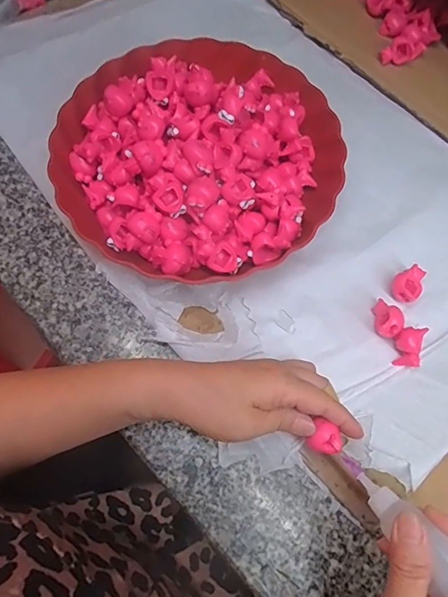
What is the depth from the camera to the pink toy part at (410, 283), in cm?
37.5
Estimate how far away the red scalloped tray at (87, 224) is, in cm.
38.4
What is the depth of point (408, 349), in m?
0.34
